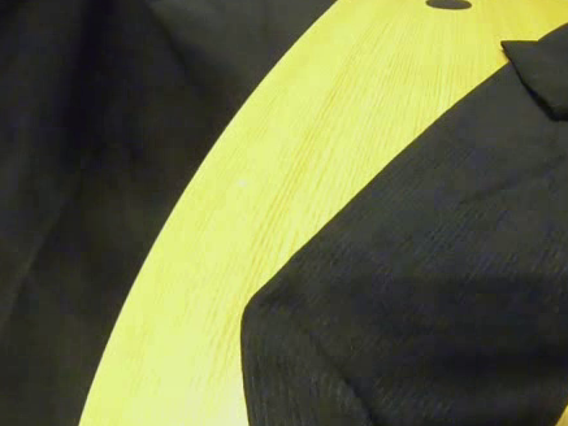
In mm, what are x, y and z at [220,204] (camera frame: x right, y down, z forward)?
(-36, -6, 231)

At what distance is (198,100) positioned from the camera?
2.658ft

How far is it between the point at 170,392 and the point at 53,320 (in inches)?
14.53

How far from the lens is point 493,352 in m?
0.127

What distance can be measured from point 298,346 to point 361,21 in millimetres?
389

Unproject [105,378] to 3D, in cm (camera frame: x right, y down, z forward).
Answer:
(-8.8, 8.2, 16.7)

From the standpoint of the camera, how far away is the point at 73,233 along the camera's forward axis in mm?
500

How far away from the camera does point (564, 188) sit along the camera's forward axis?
6.70 inches

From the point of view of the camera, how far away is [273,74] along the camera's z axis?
1.098ft

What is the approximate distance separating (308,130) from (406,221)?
0.111 m

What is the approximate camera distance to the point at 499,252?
15.5 cm

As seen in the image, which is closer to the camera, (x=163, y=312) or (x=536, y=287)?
(x=536, y=287)

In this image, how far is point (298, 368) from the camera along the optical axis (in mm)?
143

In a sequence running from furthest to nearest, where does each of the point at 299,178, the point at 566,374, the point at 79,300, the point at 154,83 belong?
1. the point at 154,83
2. the point at 79,300
3. the point at 299,178
4. the point at 566,374

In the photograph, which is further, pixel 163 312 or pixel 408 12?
pixel 408 12

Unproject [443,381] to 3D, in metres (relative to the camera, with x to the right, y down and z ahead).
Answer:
(0.055, 0.067, 0.125)

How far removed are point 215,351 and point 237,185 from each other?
0.368 feet

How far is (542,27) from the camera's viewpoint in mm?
333

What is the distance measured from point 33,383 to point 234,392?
0.381m

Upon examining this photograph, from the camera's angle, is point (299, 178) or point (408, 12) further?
point (408, 12)

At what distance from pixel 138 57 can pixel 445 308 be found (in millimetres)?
719

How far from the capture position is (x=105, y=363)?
0.173m

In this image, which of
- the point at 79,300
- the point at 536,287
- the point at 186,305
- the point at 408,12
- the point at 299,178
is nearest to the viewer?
the point at 536,287
